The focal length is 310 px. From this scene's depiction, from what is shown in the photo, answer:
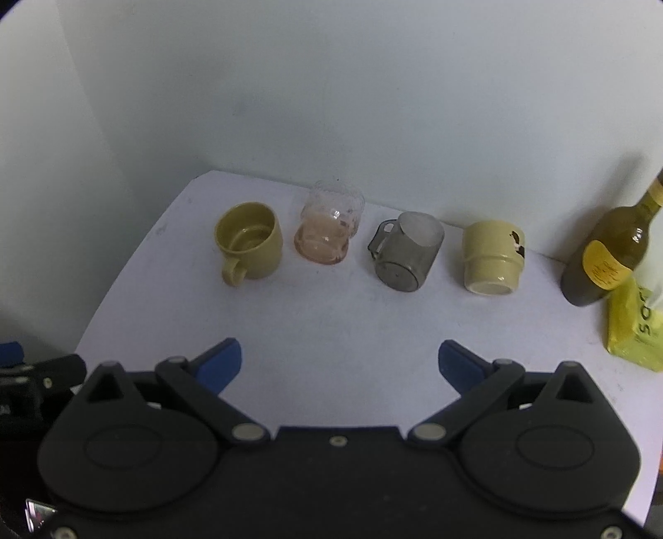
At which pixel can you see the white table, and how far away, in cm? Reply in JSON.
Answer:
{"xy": [332, 324], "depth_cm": 37.2}

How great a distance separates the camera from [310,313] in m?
0.38

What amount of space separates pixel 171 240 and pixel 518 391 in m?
0.55

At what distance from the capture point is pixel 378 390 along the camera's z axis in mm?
322

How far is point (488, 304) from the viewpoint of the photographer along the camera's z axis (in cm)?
36.6

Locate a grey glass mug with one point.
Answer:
[406,257]

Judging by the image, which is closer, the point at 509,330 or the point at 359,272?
the point at 509,330

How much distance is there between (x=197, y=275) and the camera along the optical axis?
1.421ft

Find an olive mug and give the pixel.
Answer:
(249, 243)

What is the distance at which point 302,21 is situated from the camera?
10.35 inches

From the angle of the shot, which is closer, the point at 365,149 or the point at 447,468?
the point at 447,468

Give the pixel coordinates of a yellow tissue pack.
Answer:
[634, 328]

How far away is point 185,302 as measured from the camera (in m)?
0.41

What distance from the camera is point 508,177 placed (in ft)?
1.09

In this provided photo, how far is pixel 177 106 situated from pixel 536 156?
572 mm

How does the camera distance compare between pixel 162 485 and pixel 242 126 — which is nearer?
pixel 162 485

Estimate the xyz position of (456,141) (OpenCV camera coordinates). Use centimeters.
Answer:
(13.8, -16.2, 32.1)

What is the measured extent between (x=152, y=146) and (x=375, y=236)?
54.6cm

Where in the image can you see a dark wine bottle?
[605, 257]

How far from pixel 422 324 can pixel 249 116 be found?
388mm

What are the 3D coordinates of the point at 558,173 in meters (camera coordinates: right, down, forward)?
(0.270, -0.128, 0.295)

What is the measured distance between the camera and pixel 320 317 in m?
0.38

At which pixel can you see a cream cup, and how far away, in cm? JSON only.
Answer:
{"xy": [493, 257], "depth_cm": 32.1}
